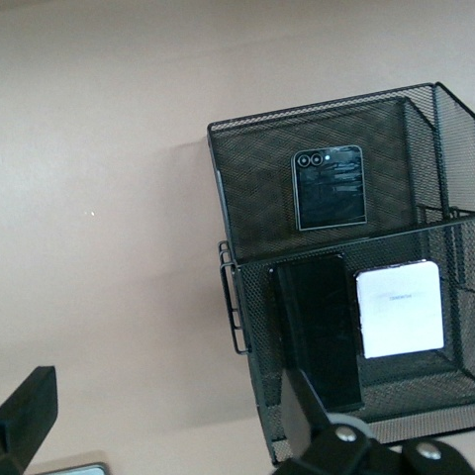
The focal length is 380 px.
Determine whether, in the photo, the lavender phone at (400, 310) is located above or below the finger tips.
Above.

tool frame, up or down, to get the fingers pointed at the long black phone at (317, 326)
Down.

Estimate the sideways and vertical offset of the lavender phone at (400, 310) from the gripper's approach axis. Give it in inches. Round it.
Right by 8 in, down by 1 in.

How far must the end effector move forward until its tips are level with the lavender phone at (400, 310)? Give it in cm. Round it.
19 cm.

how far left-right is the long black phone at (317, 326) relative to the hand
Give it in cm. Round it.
Right by 12 cm.

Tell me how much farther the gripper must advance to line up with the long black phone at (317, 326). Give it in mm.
190 mm.

